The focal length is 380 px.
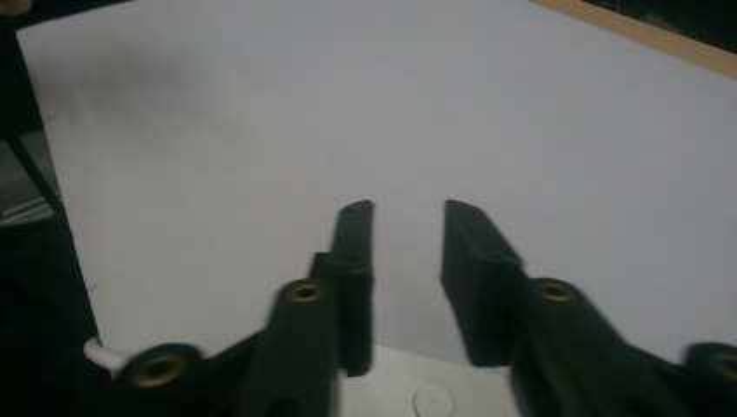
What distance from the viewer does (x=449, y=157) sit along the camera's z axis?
27.0cm

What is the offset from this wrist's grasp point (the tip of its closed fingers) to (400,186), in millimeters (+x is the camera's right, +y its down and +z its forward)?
(13, -23, 140)

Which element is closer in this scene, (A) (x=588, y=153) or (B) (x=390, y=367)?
(B) (x=390, y=367)

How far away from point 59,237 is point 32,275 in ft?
0.11

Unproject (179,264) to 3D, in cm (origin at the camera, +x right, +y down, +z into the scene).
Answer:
(-10.7, 3.2, 21.6)

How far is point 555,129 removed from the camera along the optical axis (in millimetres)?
288

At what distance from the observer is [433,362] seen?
15.2cm

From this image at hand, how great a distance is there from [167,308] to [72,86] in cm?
26.1

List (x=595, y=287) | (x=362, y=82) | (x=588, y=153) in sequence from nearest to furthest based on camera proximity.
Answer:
(x=595, y=287) → (x=588, y=153) → (x=362, y=82)

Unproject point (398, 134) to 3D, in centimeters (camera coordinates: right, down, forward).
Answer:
(2.4, -5.7, 28.7)

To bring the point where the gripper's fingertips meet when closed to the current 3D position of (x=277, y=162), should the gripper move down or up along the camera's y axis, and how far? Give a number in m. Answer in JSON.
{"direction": "up", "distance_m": 0.042}

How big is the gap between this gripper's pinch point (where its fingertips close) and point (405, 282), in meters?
0.10

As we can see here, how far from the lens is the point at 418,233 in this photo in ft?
0.75

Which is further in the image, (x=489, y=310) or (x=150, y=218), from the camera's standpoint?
(x=150, y=218)

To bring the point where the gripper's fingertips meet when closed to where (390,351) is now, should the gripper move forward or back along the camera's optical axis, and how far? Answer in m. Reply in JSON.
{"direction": "forward", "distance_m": 0.043}

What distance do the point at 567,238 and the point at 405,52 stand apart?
23.7 centimetres

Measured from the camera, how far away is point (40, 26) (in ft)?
1.32

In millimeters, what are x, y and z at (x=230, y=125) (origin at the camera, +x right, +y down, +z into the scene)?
(-107, -66, 296)

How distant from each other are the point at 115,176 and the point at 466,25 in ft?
1.18

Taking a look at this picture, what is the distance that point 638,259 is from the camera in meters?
0.21

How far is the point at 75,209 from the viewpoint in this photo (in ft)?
0.79

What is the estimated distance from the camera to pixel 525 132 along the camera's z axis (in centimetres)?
28.7

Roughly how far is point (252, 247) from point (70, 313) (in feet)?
0.34

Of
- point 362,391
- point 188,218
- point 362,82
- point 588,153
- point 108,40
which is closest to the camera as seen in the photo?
point 362,391

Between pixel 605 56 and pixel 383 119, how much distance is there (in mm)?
234

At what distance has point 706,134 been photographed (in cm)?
28.2
